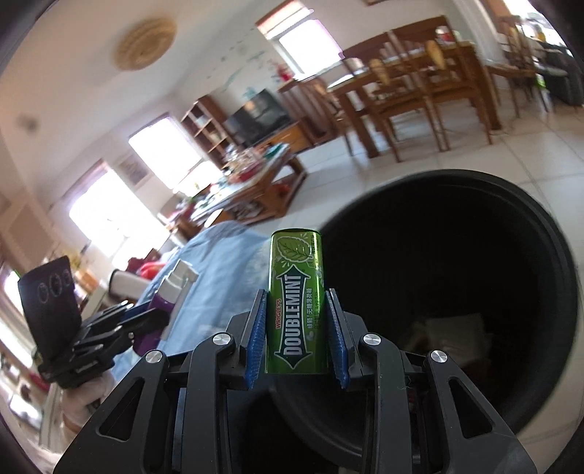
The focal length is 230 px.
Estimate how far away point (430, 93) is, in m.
1.178
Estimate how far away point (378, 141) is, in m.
2.127
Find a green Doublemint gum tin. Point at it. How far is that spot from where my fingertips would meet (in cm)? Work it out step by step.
Where the fingertips would meet: at (295, 306), depth ≈ 12.9 cm
Green Doublemint gum tin: at (296, 310), depth ≈ 11.1 cm
Ahead = object depth - fingertip depth = 11.1 - 12.9 = -1.8 cm
Right of the fingertips ≈ 0.1 cm
Down from the fingertips ≈ -0.3 cm
Distance = √(ahead² + right² + down²) = √((-1.8)² + 0.1² + (-0.3)²) = 1.8 cm
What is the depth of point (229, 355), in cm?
7.9
